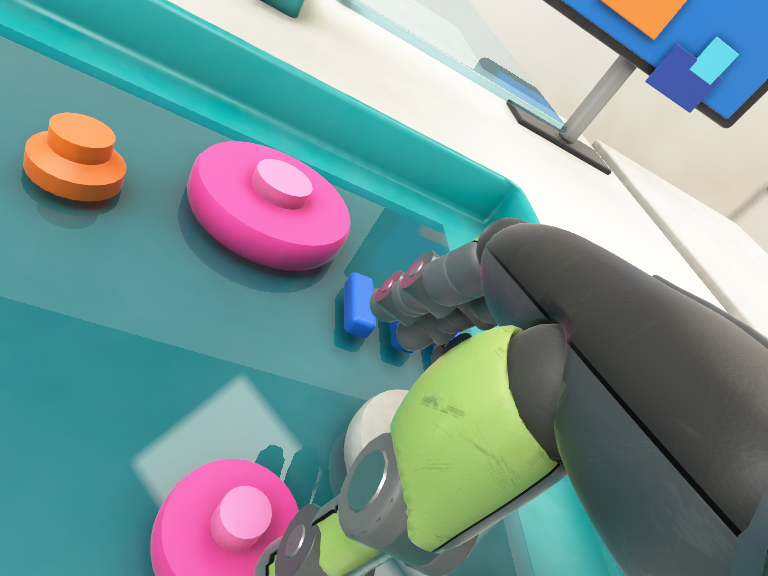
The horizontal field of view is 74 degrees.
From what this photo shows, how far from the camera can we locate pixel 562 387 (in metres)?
0.08

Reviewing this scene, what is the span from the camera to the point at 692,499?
2.26 inches

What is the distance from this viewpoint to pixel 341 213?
12.88 inches

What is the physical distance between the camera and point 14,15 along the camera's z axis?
34.6cm

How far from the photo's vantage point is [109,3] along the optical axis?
1.199ft

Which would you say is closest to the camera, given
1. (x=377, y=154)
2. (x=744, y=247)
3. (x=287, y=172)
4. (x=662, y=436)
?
(x=662, y=436)

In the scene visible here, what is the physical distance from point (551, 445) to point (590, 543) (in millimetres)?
232

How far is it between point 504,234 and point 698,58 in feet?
3.17

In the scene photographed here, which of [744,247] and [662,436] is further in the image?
[744,247]

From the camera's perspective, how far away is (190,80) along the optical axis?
40.2 centimetres

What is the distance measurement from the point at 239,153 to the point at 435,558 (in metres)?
0.27

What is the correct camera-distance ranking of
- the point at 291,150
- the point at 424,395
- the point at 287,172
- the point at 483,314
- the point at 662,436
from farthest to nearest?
the point at 291,150, the point at 287,172, the point at 483,314, the point at 424,395, the point at 662,436

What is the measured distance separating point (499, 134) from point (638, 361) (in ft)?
2.65

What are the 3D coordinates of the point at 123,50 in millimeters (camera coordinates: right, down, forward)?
(-197, -179, 384)

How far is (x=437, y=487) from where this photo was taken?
0.09 metres

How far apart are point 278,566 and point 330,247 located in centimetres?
19.9

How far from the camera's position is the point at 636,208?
3.128 ft

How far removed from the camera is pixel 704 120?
1837 mm

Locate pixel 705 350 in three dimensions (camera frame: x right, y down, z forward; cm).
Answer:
(4.3, 0.8, 6.8)

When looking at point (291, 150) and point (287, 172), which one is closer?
point (287, 172)

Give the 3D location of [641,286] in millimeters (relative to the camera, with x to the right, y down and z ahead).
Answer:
(44, 0, 86)

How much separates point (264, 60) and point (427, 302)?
31.1 centimetres

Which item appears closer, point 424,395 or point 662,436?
point 662,436
